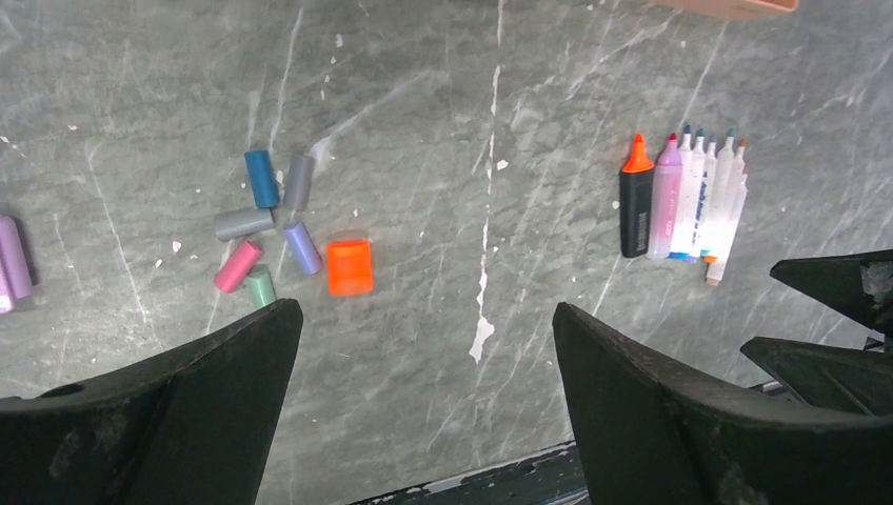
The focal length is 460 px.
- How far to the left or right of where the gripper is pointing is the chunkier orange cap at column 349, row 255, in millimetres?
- Left by 53 mm.
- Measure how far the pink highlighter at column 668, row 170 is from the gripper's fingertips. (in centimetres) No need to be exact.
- 29 cm.
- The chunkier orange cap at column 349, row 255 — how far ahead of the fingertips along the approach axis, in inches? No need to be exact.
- 4 in.
